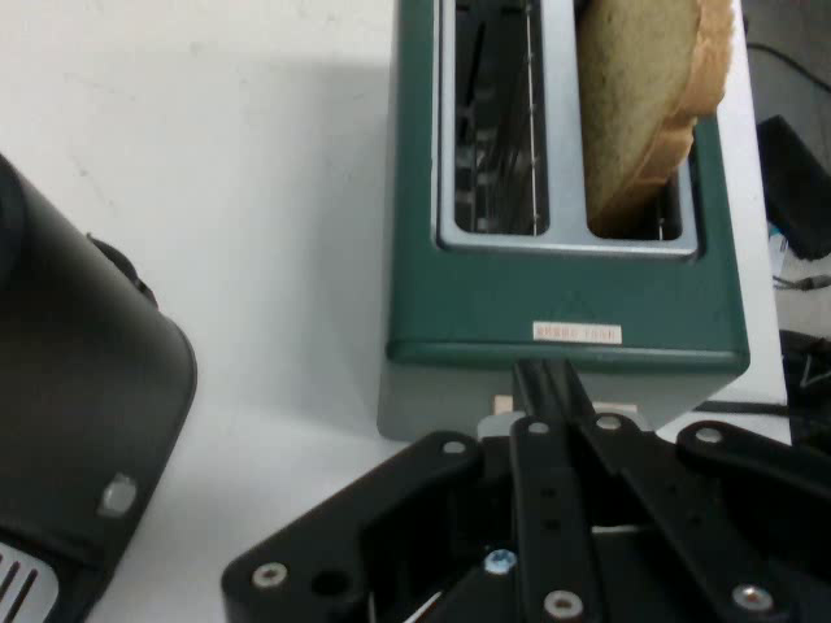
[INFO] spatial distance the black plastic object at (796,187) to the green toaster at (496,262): 96.6 cm.
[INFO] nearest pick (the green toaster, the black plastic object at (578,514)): The black plastic object.
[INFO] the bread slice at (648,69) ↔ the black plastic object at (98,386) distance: 23.7 cm.
